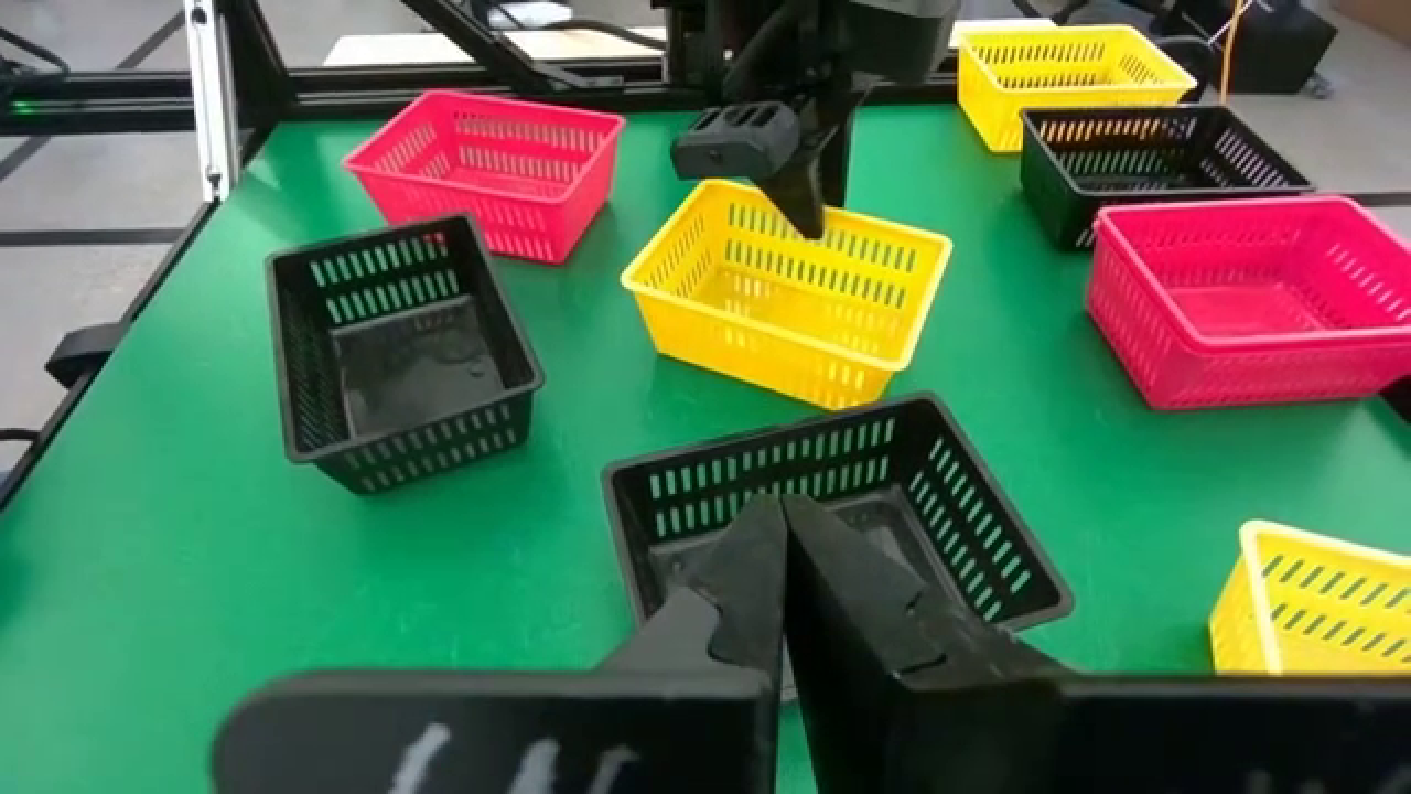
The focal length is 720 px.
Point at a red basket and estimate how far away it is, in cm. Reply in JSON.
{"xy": [492, 157], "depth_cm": 51.4}
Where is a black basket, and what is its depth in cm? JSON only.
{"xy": [404, 356], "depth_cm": 39.4}
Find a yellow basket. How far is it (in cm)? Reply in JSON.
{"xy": [860, 279], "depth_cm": 41.1}
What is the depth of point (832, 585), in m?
0.075
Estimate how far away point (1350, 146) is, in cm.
208.1
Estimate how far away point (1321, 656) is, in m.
0.285
